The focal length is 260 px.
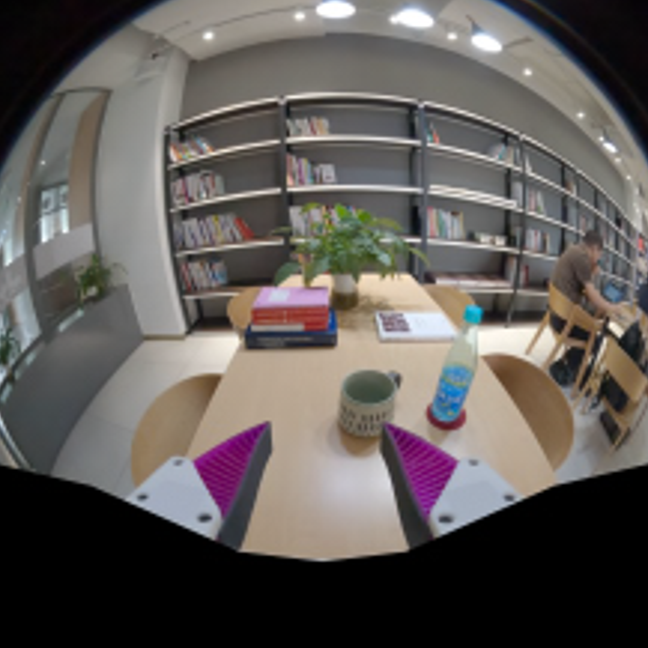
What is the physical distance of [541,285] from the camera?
2.23m

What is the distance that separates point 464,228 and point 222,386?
8.017ft

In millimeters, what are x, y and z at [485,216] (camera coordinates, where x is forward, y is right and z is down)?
(2029, 1576, -1052)

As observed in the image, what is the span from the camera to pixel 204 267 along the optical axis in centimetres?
220.3

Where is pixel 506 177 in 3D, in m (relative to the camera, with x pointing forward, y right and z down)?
(1.790, 1.827, -1.469)

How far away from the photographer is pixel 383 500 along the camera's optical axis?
317 millimetres

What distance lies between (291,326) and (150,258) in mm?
2022

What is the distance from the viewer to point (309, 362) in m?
0.65

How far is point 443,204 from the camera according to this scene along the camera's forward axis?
2.02 meters

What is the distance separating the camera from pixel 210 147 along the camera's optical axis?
1682mm

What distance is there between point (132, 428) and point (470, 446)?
183.9cm

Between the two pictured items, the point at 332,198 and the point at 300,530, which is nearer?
the point at 300,530

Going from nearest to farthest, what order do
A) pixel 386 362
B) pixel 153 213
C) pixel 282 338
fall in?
1. pixel 386 362
2. pixel 282 338
3. pixel 153 213

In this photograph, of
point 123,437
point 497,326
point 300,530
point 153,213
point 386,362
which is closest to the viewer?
point 300,530

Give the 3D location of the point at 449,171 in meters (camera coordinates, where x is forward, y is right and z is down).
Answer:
(1.857, 1.134, -1.378)

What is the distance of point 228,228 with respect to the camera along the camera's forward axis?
2.02 meters

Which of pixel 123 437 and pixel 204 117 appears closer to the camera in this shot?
pixel 123 437

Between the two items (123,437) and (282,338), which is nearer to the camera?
(282,338)

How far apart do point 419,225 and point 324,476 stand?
84.33 inches

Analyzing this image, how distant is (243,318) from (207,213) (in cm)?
162.3

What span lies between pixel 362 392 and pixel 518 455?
13.55 inches

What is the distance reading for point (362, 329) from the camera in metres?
0.80

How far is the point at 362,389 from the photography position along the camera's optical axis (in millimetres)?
480
